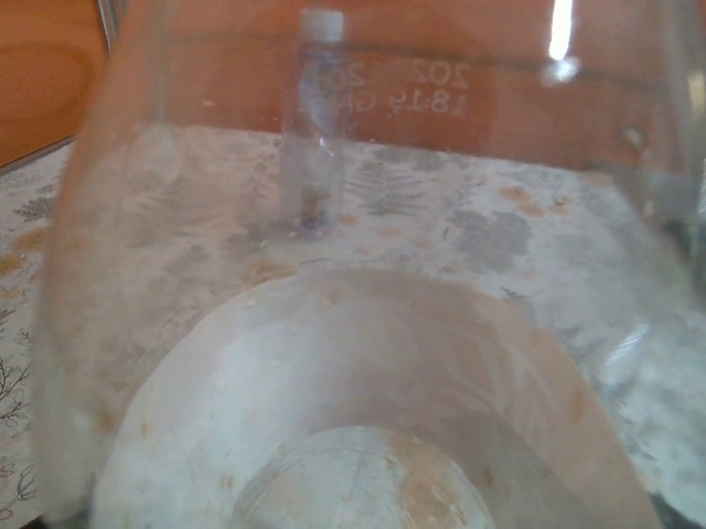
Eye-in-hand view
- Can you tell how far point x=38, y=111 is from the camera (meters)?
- 0.540 meters
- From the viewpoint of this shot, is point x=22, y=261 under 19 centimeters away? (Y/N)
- N
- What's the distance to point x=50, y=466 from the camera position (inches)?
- 8.0 inches
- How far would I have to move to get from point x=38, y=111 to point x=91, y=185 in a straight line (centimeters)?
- 22.6 centimeters
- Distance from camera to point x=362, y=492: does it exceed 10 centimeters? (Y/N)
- Y
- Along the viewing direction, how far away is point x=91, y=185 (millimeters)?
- 414 millimeters
